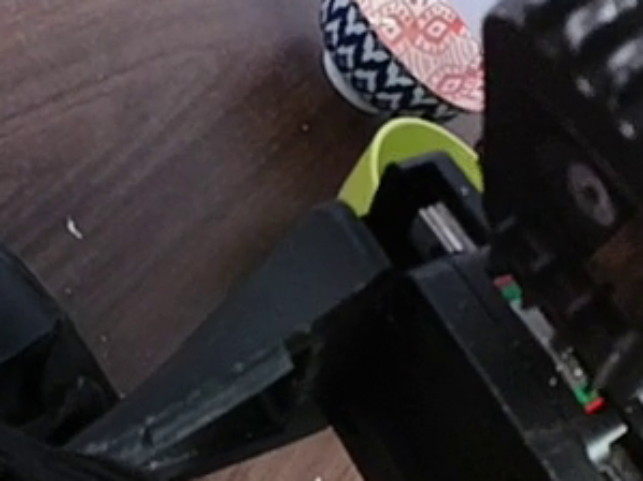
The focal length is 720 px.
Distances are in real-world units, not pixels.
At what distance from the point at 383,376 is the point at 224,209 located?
161 mm

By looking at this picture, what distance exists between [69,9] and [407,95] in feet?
0.545

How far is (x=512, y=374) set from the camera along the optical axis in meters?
0.120

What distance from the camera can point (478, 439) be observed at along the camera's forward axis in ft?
0.410

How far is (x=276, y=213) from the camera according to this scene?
0.315 metres

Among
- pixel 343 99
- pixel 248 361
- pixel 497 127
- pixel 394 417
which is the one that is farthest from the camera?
pixel 343 99

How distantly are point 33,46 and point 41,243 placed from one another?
8.9 cm

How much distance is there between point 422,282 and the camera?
0.128 meters

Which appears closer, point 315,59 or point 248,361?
point 248,361

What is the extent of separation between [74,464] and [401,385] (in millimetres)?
71

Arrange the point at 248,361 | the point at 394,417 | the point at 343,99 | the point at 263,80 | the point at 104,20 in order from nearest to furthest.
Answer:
the point at 248,361
the point at 394,417
the point at 104,20
the point at 263,80
the point at 343,99

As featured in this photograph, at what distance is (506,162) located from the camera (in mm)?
99

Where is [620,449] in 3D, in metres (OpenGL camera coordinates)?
(0.053, -0.037, -0.118)

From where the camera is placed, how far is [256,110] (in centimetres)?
34.0

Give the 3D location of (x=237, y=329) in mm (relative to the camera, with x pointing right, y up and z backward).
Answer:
(-14, -15, -124)

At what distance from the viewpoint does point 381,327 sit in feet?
0.461

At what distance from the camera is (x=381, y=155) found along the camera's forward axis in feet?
1.036

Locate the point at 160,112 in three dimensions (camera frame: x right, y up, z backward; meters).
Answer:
(-0.067, 0.054, -0.294)

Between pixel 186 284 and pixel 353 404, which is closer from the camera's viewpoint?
pixel 353 404

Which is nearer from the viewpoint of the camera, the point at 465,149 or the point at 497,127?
the point at 497,127

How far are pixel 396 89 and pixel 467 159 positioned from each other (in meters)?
0.049

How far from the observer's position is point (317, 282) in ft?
0.415

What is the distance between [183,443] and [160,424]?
0.023m
